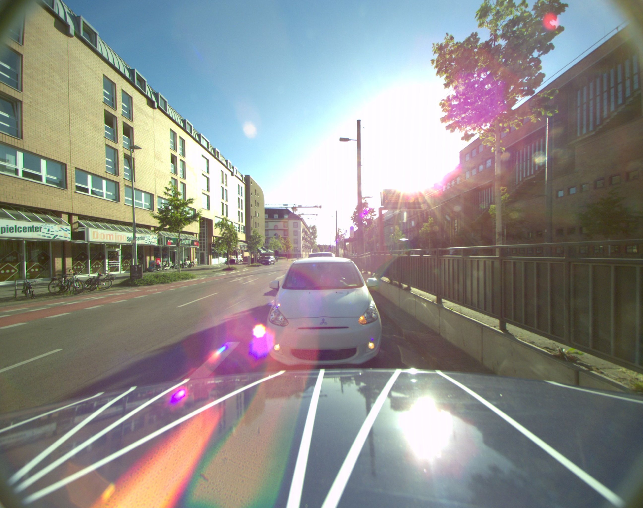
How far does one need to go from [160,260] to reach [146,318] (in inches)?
898

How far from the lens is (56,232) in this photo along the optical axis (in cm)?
1428

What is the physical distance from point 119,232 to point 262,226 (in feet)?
143

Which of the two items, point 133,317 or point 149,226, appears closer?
point 133,317

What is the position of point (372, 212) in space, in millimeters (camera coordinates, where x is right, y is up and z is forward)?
(4017, 3584, 18278)

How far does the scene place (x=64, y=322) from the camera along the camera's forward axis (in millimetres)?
6400

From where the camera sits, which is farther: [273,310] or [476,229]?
[476,229]

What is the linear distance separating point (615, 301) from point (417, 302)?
333 cm

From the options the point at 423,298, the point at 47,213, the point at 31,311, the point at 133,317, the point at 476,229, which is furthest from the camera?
the point at 476,229

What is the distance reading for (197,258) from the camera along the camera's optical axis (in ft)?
110

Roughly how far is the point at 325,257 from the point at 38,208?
17.8 metres

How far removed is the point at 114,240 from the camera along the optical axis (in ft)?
59.9

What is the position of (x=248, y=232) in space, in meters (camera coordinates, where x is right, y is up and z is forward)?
(-16.88, 5.44, 51.61)

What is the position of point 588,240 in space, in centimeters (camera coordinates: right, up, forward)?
(2707, 163, 2300)

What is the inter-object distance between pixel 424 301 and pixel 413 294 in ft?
0.93

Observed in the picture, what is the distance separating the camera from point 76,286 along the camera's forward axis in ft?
36.1

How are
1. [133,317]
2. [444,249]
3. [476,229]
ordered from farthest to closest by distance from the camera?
[444,249]
[476,229]
[133,317]

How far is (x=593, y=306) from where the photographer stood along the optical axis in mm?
1659

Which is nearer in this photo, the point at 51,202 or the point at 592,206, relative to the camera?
the point at 51,202

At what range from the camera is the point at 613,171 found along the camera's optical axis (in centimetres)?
2093

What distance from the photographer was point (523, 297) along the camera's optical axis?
226 cm

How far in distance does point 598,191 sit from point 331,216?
3362 centimetres

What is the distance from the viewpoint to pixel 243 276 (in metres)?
19.3
